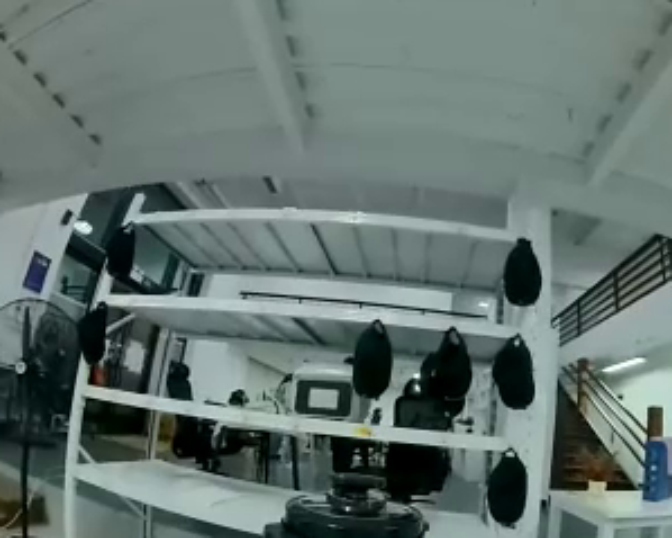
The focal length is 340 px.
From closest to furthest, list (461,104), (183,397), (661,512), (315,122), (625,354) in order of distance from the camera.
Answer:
1. (661,512)
2. (461,104)
3. (315,122)
4. (183,397)
5. (625,354)

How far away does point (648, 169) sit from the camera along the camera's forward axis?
5.853 feet

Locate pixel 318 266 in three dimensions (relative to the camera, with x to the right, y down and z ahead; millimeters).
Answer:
(-101, -13, 2026)

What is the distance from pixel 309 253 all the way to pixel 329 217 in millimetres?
410

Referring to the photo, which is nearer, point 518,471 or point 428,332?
point 518,471

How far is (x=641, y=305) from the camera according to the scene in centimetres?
340.5

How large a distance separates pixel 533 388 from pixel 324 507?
0.869 metres

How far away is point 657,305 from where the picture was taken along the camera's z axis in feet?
10.576

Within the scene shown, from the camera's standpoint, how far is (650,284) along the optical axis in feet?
11.101

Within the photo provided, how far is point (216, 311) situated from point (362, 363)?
71.9 centimetres

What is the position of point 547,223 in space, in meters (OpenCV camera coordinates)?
(1.199, -0.335, 1.805)

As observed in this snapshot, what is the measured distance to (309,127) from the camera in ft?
8.075

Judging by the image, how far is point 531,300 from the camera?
1136 mm

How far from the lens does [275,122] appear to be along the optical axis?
2559 mm

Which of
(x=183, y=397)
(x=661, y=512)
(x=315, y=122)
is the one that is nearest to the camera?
(x=661, y=512)

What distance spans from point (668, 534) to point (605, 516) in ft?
3.292

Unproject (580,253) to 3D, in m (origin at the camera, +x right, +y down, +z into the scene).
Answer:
(3.500, -0.452, 4.275)

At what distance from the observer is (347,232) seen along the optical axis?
1.618 m

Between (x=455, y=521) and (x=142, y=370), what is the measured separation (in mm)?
5960

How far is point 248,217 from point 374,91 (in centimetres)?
115.2

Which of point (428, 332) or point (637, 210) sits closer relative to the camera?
point (428, 332)

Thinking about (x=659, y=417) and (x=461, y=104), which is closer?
(x=461, y=104)

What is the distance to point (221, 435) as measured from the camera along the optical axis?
2287mm
